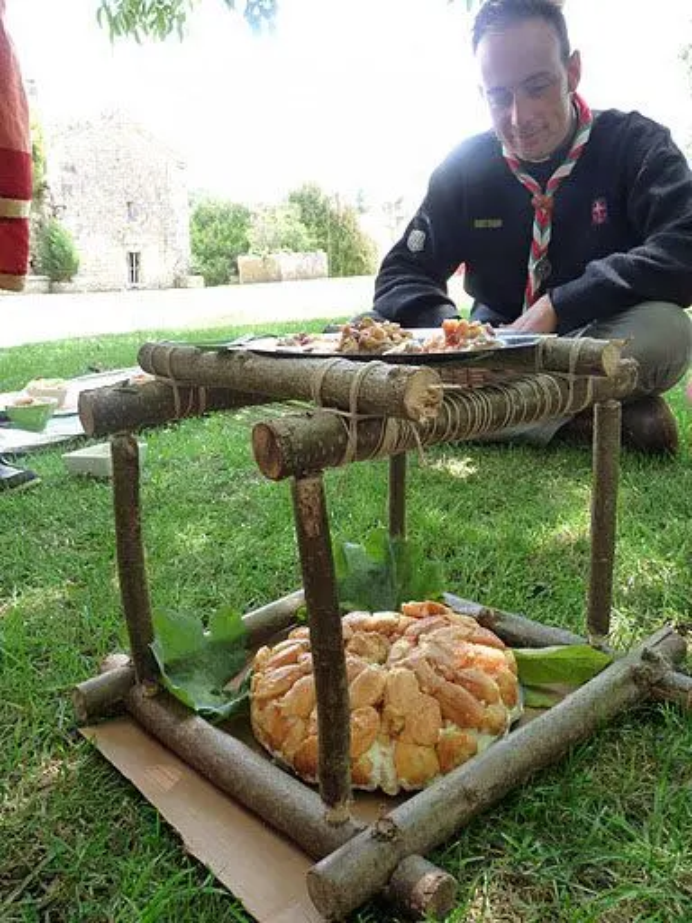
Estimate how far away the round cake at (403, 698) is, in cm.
102.5
